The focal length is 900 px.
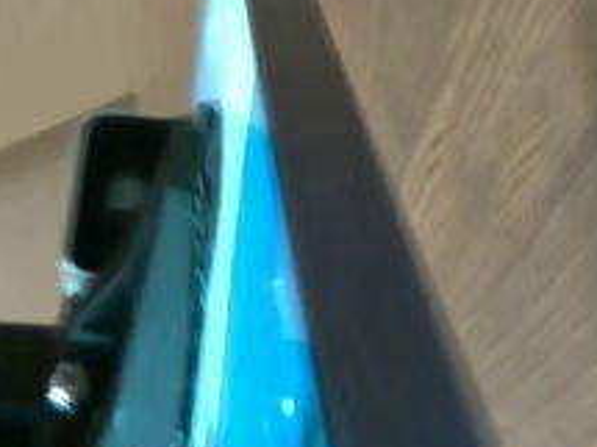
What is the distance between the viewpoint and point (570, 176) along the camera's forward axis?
1.144 feet

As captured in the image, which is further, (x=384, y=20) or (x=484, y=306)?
(x=484, y=306)

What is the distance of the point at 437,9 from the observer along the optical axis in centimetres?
37.3

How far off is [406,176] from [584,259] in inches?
5.07

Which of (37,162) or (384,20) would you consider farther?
(37,162)

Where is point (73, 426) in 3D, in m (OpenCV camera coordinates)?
(-0.040, 0.036, 0.165)

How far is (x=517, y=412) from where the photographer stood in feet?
1.617

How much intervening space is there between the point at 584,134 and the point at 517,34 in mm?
45

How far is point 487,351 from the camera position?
491 millimetres

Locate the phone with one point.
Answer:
[342,301]

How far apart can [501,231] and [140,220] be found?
248mm

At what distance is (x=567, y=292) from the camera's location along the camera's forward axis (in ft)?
1.284

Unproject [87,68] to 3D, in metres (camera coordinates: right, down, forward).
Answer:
(-0.200, -0.148, 0.861)

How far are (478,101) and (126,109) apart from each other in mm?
627

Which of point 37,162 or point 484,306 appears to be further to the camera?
point 37,162

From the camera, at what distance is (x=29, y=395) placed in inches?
6.92

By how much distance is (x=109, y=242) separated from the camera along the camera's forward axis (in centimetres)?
20.8

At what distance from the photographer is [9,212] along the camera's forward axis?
3.145ft
